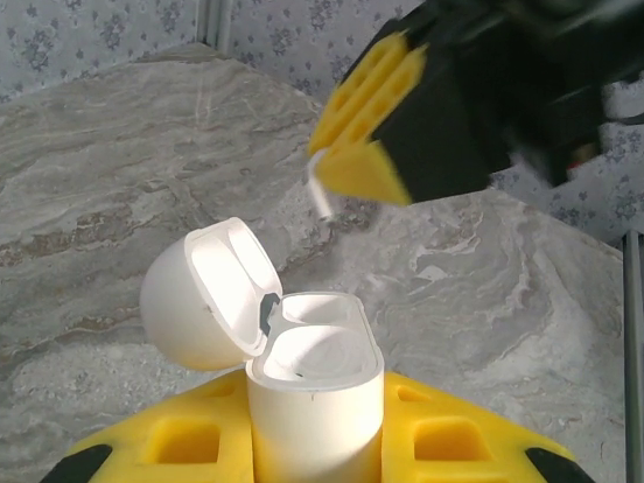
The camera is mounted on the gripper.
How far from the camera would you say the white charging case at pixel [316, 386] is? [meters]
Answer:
0.060 m
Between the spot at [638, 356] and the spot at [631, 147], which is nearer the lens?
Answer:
the spot at [638, 356]
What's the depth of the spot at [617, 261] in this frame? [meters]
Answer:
0.590 m
